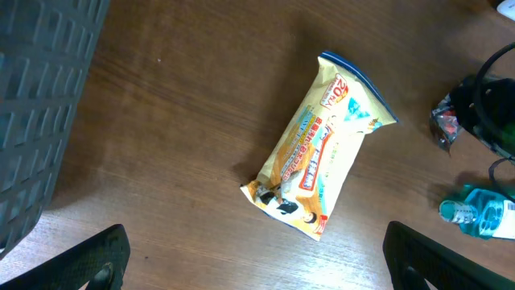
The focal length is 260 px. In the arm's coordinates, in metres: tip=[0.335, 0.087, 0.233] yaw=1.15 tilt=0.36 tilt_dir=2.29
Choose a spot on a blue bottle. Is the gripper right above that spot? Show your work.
Blue bottle: at (484, 213)
Going straight down, the gripper lands at: (228, 146)
Gap right in the image: about 0.359 m
Gap up in the image: about -0.096 m
Image right, in the arm's axes = (cos(yaw), sin(yaw)) = (cos(1.15), sin(1.15)) = (0.408, 0.913)
Image up, in the arm's axes = (-sin(yaw), cos(yaw)) = (-0.913, 0.408)
Move = gap right * image right + gap up * image up = 0.359 * (0.408, 0.913) + (-0.096) * (-0.913, 0.408) = (0.234, 0.289) m
New position = tip + move = (0.335, 0.087) + (0.234, 0.289) = (0.569, 0.376) m
Distance to move = sqrt(0.234^2 + 0.289^2) = 0.372 m
Lined up (within 0.02 m)? 0.372 >= 0.02, so no
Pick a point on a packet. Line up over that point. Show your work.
Packet: at (344, 109)
Going straight down, the gripper lands at: (228, 146)
Gap right in the image: about 0.134 m
Gap up in the image: about 0.048 m
Image right, in the arm's axes = (cos(yaw), sin(yaw)) = (cos(1.15), sin(1.15)) = (0.408, 0.913)
Image up, in the arm's axes = (-sin(yaw), cos(yaw)) = (-0.913, 0.408)
Move = gap right * image right + gap up * image up = 0.134 * (0.408, 0.913) + 0.048 * (-0.913, 0.408) = (0.011, 0.142) m
New position = tip + move = (0.335, 0.087) + (0.011, 0.142) = (0.346, 0.229) m
Distance to move = sqrt(0.011^2 + 0.142^2) = 0.142 m
Lined up before moving (within 0.02 m)? 0.142 >= 0.02, so no
